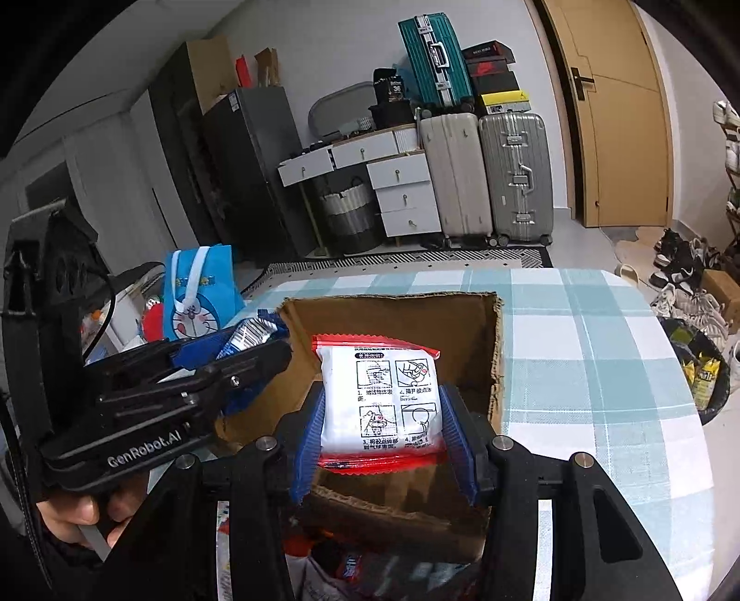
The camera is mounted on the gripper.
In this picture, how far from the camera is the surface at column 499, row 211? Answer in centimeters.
150.9 cm

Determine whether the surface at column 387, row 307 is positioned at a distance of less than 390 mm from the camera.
yep

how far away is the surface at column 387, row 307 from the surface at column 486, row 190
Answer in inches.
61.4 in

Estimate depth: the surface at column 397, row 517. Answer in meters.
0.093 m

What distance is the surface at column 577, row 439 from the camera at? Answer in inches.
7.2 in

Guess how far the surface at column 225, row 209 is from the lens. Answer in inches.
81.5 in

